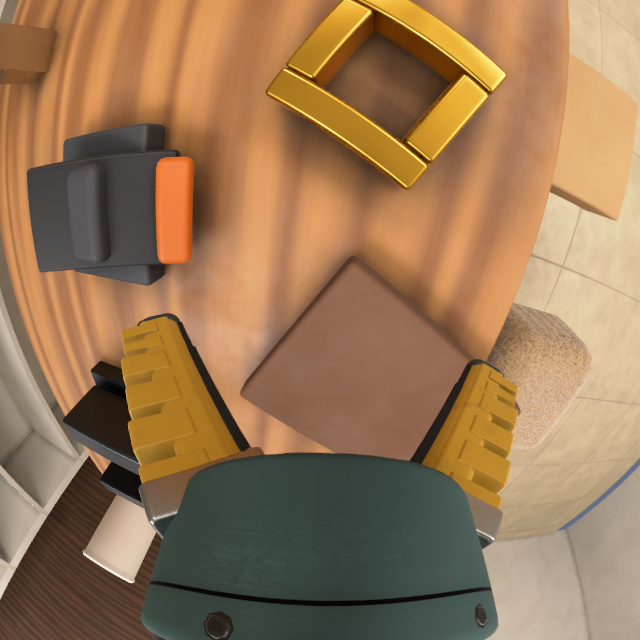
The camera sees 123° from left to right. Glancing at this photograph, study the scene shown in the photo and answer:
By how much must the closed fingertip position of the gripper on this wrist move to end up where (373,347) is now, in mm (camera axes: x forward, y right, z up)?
(80, 34, 2)

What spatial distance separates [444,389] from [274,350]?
130 mm

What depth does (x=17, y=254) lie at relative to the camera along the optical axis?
23.7cm

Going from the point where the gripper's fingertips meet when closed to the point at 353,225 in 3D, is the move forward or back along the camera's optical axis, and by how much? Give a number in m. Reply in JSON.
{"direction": "forward", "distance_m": 0.065}

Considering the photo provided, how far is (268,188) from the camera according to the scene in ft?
0.58

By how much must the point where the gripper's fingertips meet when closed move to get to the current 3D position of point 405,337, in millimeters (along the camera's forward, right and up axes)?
(73, 54, 9)

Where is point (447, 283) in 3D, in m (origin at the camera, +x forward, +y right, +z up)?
(0.189, 0.087, 0.025)

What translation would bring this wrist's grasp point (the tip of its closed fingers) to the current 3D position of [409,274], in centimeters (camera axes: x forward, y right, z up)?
(7.4, 5.8, 5.0)

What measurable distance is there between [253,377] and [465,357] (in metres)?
0.16

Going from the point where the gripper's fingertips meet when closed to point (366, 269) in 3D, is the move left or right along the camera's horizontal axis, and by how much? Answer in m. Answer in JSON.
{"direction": "right", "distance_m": 0.026}

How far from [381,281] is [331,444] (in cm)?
15.7

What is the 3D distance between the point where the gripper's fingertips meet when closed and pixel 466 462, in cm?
6.6

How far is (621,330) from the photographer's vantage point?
92.1 cm

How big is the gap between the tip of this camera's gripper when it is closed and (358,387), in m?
0.11

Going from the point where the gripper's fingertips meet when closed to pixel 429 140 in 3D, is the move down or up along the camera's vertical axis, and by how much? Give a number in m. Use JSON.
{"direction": "up", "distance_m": 0.110}

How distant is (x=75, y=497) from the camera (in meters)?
1.10

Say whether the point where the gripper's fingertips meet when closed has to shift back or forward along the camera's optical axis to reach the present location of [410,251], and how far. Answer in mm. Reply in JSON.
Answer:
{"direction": "forward", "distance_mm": 67}

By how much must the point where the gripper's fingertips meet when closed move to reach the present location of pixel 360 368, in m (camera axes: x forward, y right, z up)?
(0.090, 0.027, -0.014)

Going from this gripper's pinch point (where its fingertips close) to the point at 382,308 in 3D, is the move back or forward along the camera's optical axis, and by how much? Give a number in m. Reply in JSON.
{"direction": "forward", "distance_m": 0.065}

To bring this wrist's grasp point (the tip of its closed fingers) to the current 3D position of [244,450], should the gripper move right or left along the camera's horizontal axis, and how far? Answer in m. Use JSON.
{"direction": "left", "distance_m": 0.018}
